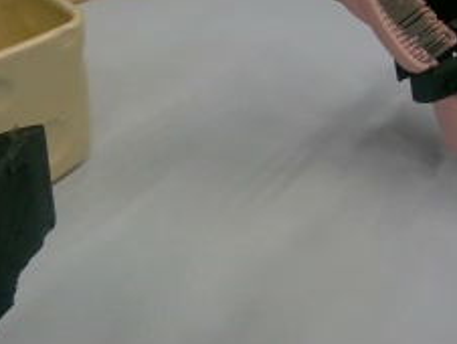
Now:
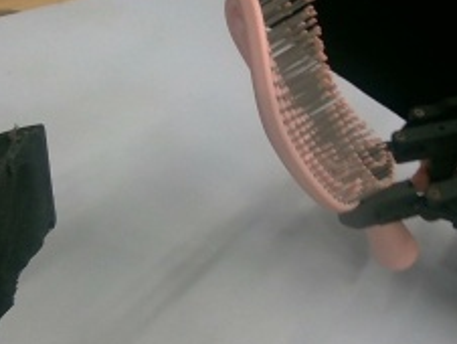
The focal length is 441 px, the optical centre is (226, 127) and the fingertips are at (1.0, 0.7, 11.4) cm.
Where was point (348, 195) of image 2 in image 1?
[424, 56]
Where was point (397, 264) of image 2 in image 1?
out of view
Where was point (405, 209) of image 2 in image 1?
out of view
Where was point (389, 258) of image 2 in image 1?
out of view
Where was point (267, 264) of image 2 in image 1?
[351, 165]
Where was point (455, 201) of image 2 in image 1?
out of view
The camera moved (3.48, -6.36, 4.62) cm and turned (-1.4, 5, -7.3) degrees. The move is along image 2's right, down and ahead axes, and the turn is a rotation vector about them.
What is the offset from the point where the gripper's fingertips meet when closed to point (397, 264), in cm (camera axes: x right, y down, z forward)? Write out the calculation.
Same point in image 1: out of view, so can't triangulate
Depth by eye ~ 28.3 cm
Right of the camera = (x - centre x) * depth / focal length = (397 - 226) * 28.3 / 441 = 11.0 cm
Down from the camera = (y - centre y) * depth / focal length = (264 - 127) * 28.3 / 441 = 8.8 cm
From the fingertips = (right, down, depth) - fingertips = (11.0, 8.8, 28.3) - (1.0, 0.7, 11.4) = (10.0, 8.1, 16.9) cm
If I closed now, would that point be between the fingertips? no
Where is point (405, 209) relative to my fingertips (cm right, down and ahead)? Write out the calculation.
Same point in image 1: out of view, so can't triangulate
Depth by eye ~ 22.7 cm
Right of the camera = (x - centre x) * depth / focal length = (405 - 226) * 22.7 / 441 = 9.2 cm
Down from the camera = (y - centre y) * depth / focal length = (209 - 127) * 22.7 / 441 = 4.2 cm
From the fingertips = (right, down, depth) - fingertips = (9.2, 4.2, 22.7) - (1.0, 0.7, 11.4) = (8.2, 3.5, 11.3) cm
If I closed now, would that point be between the fingertips? no
